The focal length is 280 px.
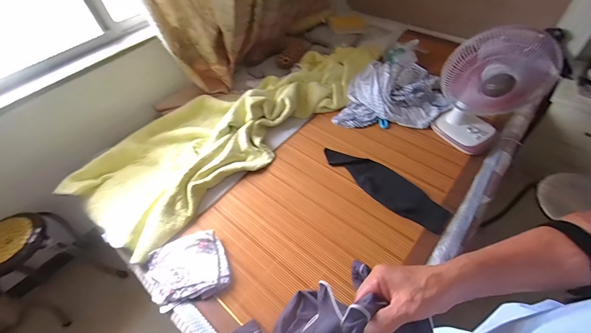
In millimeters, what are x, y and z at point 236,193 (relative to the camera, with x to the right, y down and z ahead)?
(-248, 111, 1174)

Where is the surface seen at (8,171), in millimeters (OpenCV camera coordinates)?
(-1332, 23, 1302)

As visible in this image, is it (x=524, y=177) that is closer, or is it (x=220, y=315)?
(x=220, y=315)

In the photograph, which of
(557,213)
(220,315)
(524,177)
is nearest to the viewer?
(220,315)

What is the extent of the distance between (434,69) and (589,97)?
73.9cm

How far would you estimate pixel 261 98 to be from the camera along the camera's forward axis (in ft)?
4.482

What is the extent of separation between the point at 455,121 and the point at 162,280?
1.395 metres

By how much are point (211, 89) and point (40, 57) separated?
2.457 feet

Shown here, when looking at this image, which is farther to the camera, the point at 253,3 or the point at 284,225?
the point at 253,3

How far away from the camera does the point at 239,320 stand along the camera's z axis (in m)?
0.859

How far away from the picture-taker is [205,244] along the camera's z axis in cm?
97.7

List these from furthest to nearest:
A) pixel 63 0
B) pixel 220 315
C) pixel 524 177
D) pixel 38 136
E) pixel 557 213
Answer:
pixel 524 177, pixel 38 136, pixel 63 0, pixel 557 213, pixel 220 315

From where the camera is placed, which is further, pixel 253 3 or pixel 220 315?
pixel 253 3

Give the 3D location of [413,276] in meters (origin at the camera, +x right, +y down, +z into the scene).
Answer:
(0.142, 0.132, 0.337)

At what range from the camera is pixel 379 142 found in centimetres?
131.7

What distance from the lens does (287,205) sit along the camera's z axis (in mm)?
1114

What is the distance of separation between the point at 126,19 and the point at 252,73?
0.696 metres

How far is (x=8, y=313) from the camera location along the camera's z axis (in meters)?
1.368

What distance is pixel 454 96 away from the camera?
3.628 feet

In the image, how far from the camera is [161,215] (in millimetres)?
1051

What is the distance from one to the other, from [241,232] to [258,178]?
0.831ft

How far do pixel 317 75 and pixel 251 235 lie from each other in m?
0.903

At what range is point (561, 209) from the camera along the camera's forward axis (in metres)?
1.052
